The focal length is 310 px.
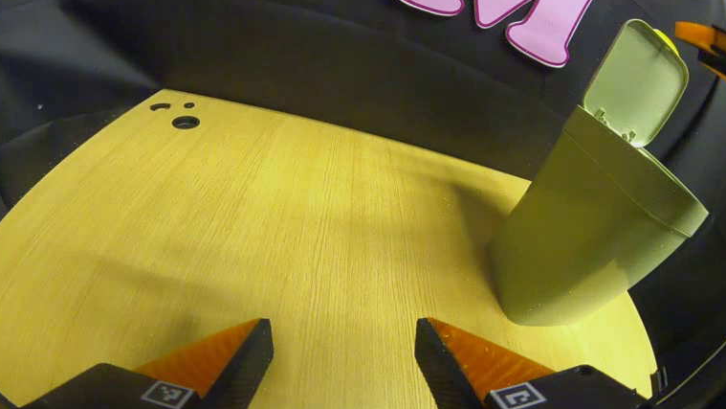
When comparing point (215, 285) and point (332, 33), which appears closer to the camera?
point (215, 285)

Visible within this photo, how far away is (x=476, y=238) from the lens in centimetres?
50.0

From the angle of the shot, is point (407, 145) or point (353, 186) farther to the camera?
point (407, 145)

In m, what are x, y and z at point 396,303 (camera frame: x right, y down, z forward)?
(0.041, 0.133, 0.348)

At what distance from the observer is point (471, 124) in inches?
23.14

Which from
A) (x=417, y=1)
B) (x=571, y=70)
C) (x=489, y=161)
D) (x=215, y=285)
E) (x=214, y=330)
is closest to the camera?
(x=214, y=330)

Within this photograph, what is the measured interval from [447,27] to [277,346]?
56.6 centimetres

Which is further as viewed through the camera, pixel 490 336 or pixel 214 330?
pixel 490 336

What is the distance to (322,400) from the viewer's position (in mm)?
227

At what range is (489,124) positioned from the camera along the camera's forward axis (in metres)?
0.580

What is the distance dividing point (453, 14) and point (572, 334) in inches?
24.36

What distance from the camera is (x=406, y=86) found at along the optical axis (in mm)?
532

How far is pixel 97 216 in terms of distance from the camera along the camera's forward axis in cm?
28.2

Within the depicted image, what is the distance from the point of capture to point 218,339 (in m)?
0.115

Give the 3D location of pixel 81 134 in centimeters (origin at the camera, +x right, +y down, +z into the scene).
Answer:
(-66.2, -18.2, 47.9)

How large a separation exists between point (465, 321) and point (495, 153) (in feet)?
1.477

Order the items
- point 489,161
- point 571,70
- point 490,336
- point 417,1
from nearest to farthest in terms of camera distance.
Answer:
point 490,336 → point 417,1 → point 571,70 → point 489,161

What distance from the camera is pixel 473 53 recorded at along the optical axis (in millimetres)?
457

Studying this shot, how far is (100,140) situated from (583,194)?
0.733m

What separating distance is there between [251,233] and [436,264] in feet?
0.845

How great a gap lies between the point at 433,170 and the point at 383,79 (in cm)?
24.9

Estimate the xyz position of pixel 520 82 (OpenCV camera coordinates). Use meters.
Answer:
(0.308, -0.259, 0.491)

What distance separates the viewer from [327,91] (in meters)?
0.555
